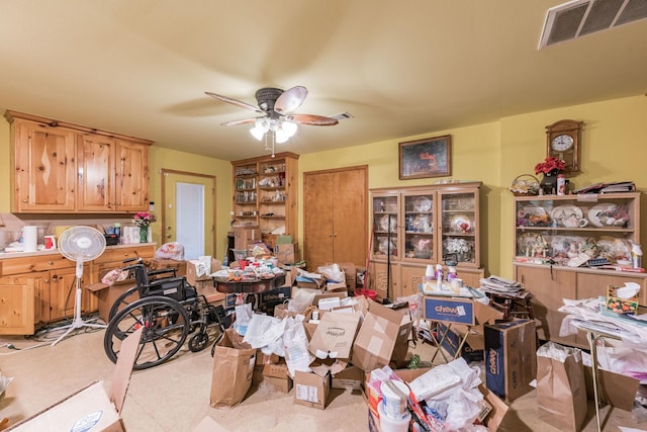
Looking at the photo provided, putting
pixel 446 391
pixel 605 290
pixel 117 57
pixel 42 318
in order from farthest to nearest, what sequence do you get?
pixel 42 318 > pixel 605 290 > pixel 117 57 > pixel 446 391

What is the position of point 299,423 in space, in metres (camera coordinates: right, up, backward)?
(-0.15, -1.32, -1.77)

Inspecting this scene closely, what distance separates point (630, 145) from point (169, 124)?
5.01 metres

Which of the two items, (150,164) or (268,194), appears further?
(268,194)

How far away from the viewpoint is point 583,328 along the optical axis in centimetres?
160

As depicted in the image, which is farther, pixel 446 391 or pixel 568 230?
pixel 568 230

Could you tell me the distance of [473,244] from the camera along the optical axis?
3455 millimetres

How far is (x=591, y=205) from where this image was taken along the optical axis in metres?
2.85

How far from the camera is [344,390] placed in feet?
6.89

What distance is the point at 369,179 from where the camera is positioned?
445cm

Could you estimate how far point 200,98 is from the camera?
2.71m

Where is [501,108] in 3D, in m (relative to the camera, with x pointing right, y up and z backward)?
(1.94, 1.16, -3.01)

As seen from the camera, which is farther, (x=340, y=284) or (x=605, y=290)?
(x=340, y=284)

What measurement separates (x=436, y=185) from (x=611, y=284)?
187cm

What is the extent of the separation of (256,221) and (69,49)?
386cm

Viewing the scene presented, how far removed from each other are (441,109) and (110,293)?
431 centimetres

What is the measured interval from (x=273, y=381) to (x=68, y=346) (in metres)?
2.26

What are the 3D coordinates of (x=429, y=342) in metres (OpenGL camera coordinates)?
(1.07, -1.28, -2.80)

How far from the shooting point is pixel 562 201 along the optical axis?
117 inches

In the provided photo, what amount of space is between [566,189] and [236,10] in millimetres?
3396

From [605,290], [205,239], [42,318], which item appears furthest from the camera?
[205,239]

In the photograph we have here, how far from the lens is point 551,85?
8.05 ft

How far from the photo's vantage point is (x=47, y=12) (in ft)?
5.24
